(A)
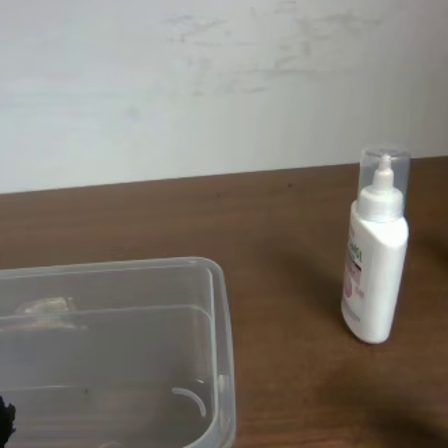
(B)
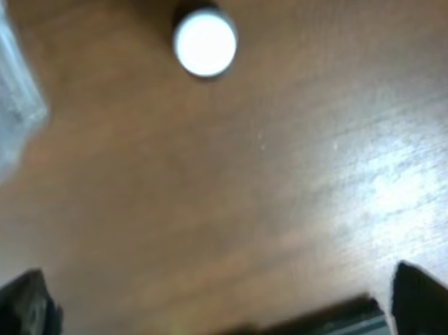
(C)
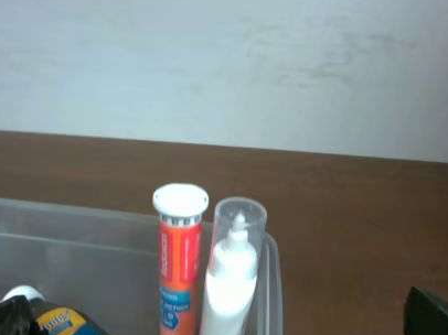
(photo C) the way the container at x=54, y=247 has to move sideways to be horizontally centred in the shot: right.
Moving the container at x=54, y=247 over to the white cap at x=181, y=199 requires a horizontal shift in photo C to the right.
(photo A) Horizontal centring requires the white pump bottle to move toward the left.
